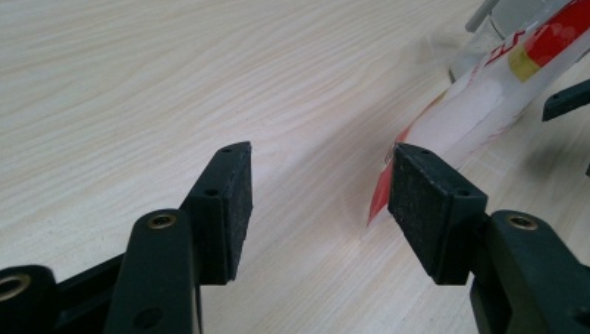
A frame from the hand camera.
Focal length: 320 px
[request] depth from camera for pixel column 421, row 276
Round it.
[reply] 20 cm from the camera.
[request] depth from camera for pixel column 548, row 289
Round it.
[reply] 5 cm from the camera.
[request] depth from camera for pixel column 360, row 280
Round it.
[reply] 19 cm from the camera.
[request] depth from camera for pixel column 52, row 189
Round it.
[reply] 19 cm from the camera.
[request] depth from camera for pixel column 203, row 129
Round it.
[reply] 23 cm from the camera.
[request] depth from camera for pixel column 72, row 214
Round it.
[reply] 18 cm from the camera.
